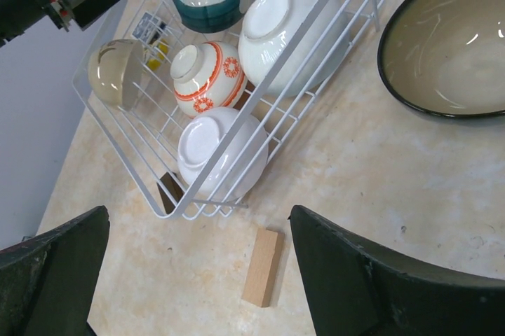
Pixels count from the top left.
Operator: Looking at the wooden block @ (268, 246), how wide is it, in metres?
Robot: Roughly 0.027 metres.
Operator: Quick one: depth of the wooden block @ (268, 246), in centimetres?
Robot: Roughly 30.8 centimetres.
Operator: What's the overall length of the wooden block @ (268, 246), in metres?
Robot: Roughly 0.074 metres.
